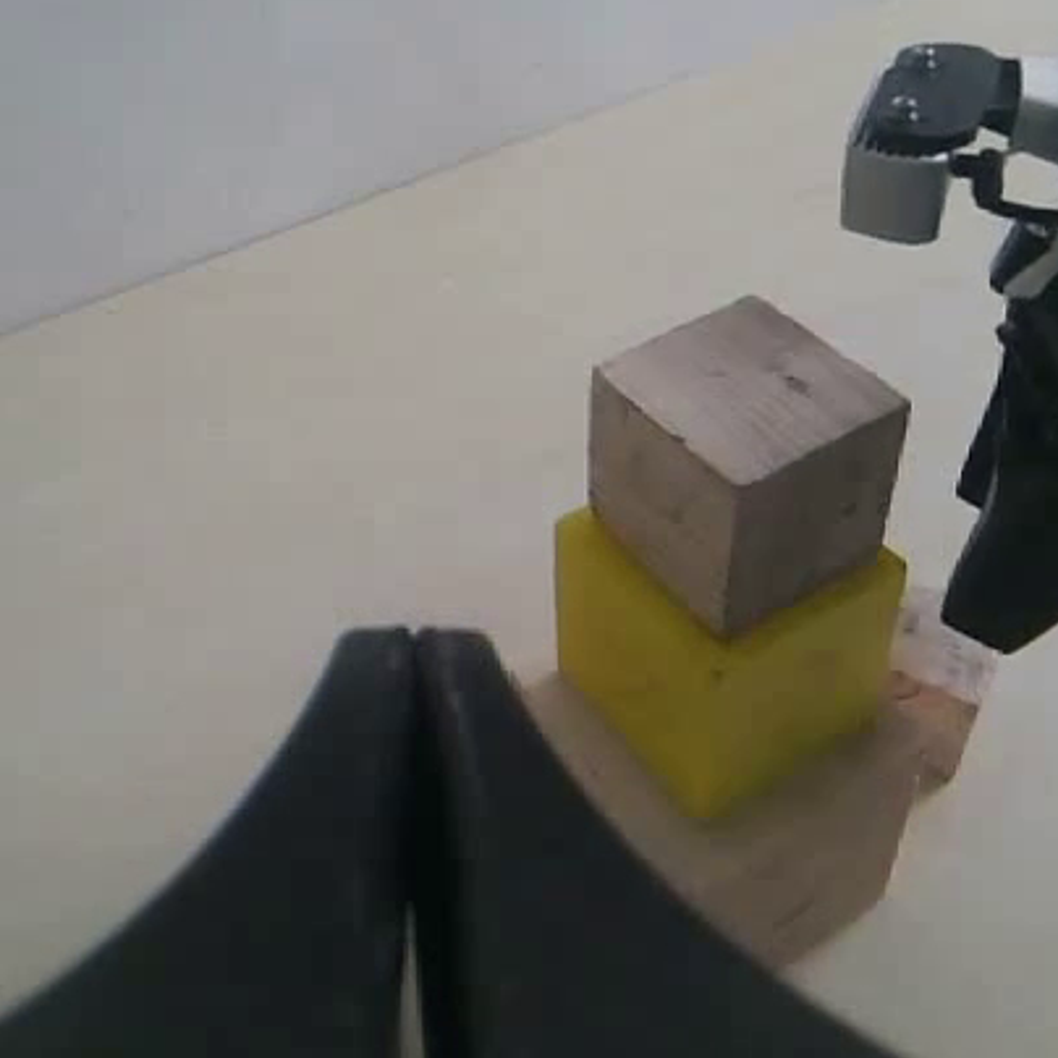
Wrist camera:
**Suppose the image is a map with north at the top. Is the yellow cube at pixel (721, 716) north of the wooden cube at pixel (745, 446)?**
no

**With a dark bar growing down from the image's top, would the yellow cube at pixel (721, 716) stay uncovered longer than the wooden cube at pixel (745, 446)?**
yes

